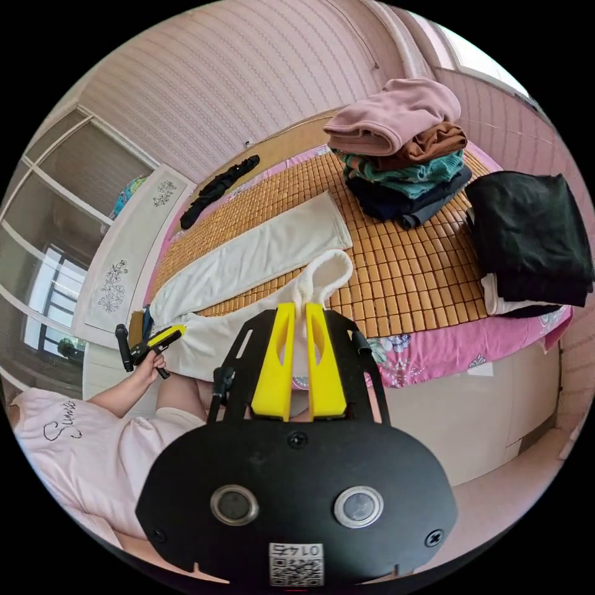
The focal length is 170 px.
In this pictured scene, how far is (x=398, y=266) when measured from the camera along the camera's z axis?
0.436m

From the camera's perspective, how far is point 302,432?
1.83 inches

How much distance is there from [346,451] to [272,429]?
25 mm

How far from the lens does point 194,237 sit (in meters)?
1.188

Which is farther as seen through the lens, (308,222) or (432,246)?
(308,222)

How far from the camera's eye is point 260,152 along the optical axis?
132.4 centimetres

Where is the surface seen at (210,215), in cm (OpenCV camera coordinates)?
(-68.3, -69.4, 119.1)

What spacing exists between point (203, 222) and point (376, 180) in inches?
51.53

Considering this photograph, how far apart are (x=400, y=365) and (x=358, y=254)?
1.115 ft

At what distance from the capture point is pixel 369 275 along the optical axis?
467 millimetres

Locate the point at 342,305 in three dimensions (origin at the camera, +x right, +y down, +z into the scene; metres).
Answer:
(0.131, 0.008, 0.478)

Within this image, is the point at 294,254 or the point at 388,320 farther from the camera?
the point at 294,254

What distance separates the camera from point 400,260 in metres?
0.438

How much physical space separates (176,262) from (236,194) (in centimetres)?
71.7

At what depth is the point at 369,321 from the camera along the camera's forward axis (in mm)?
428

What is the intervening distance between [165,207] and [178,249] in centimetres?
102.5

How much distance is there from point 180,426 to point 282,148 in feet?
6.328

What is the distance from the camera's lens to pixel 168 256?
4.518ft

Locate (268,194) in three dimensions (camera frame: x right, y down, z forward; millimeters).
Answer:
(-161, -629, 886)

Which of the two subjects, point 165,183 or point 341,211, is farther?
point 165,183

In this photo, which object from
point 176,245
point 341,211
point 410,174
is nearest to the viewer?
point 410,174

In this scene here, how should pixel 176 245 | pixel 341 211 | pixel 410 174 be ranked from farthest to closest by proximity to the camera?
pixel 176 245, pixel 341 211, pixel 410 174

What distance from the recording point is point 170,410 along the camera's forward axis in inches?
21.80
